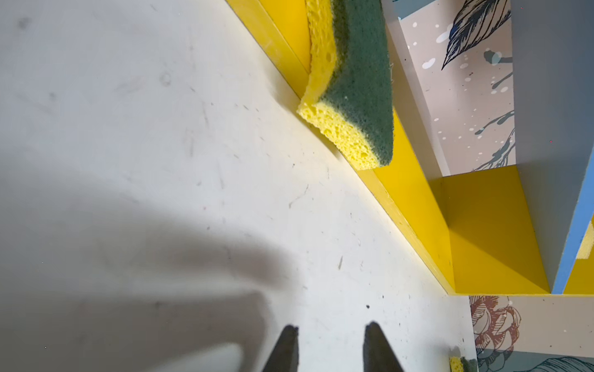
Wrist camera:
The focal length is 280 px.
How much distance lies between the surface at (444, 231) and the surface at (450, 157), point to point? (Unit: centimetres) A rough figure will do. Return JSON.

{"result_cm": 44}

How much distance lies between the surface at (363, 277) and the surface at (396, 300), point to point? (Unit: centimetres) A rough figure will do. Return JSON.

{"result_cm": 7}

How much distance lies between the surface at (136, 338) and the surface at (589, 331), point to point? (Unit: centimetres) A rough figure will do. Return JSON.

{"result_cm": 85}

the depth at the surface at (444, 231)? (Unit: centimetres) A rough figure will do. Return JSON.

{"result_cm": 41}

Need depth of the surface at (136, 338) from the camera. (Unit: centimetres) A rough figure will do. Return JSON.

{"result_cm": 7}

